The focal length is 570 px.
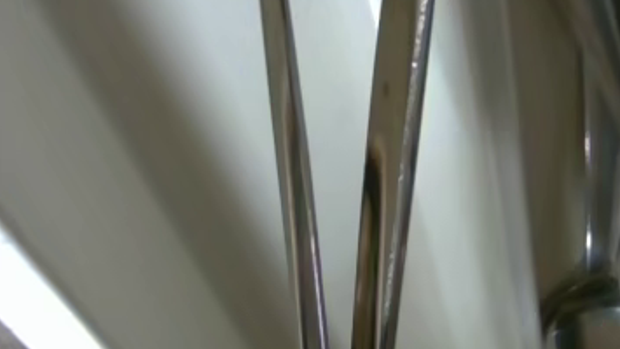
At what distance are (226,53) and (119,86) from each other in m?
0.028

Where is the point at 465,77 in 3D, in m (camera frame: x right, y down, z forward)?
(0.042, -0.026, 0.154)

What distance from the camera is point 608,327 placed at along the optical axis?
18.9 centimetres

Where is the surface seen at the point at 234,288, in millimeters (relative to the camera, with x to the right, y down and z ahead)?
(-24, 37, 182)

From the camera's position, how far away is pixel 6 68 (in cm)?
12.4

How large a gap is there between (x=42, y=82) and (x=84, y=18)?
1.8 cm

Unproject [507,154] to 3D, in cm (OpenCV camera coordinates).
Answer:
(5.9, -0.6, 16.6)

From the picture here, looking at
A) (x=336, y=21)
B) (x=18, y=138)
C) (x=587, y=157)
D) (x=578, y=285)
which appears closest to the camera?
(x=18, y=138)

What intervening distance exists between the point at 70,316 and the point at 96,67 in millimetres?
61

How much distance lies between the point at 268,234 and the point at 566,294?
0.351ft

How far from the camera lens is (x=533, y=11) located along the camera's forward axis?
0.145 metres

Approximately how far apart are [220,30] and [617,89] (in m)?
0.109

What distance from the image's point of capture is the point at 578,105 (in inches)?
6.23

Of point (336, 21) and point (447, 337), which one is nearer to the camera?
point (336, 21)

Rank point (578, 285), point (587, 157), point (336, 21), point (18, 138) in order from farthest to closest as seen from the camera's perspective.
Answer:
point (578, 285) > point (587, 157) > point (336, 21) > point (18, 138)

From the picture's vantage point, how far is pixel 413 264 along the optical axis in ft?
0.611

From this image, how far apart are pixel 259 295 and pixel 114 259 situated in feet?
0.186

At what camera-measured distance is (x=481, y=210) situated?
17.6 centimetres

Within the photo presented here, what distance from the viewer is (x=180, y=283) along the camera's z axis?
6.67 inches

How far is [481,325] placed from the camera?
201 mm

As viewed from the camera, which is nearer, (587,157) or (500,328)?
(587,157)

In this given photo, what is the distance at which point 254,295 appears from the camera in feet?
0.606

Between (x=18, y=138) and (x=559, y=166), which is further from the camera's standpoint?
(x=559, y=166)
